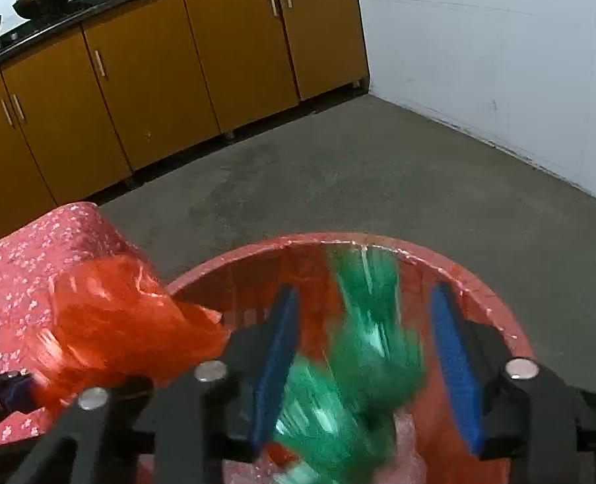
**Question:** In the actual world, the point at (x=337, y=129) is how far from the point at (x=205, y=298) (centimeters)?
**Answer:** 142.8

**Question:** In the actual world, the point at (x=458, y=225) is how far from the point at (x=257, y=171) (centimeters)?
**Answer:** 79.4

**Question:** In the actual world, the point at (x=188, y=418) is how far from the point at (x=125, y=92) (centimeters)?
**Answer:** 163.4

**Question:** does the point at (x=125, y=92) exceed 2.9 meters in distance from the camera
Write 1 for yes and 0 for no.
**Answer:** 0

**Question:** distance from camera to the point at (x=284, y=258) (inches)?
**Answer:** 12.9

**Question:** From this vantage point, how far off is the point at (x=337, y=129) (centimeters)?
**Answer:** 163.5

